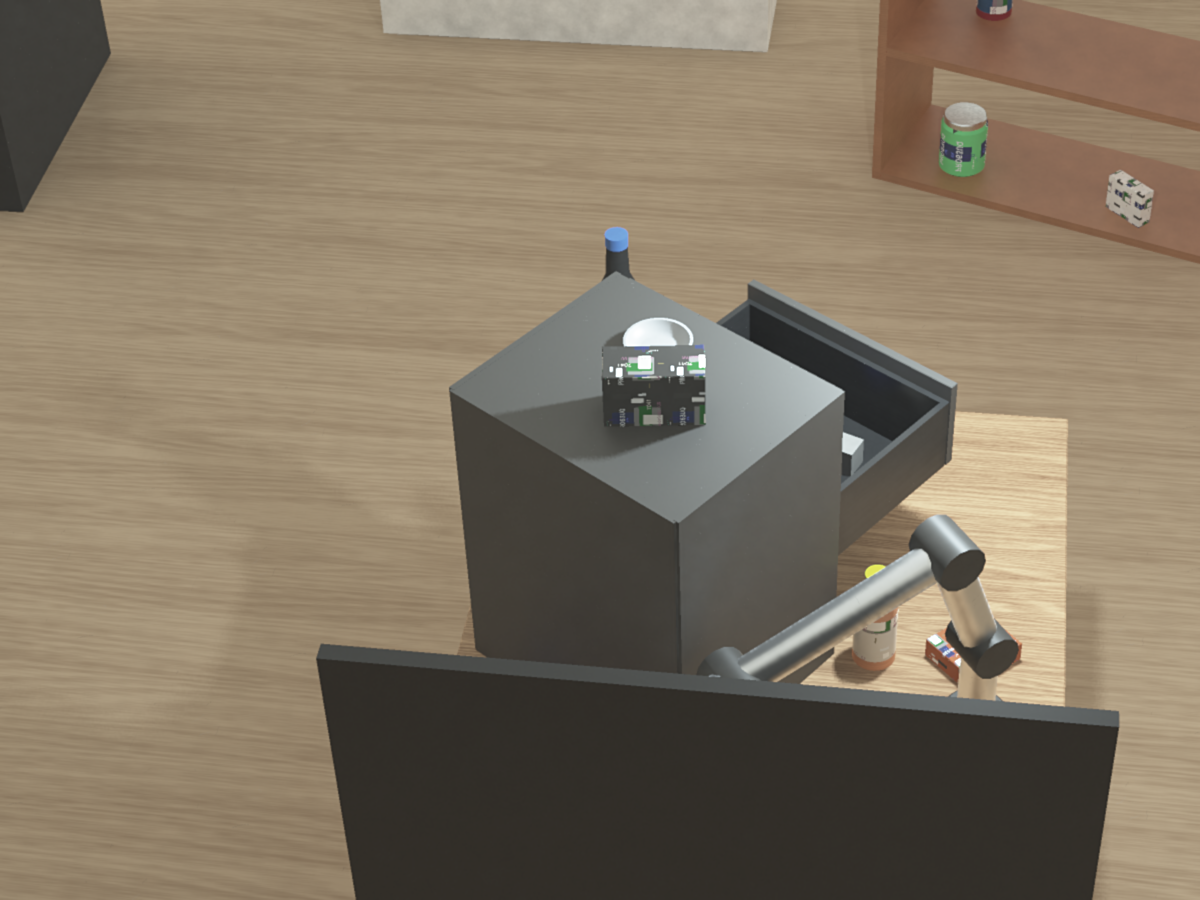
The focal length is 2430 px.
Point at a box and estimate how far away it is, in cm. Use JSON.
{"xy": [653, 385], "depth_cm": 263.3}
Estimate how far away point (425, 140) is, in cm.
493.3
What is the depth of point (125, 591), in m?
3.983
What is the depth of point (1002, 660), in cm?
276.7
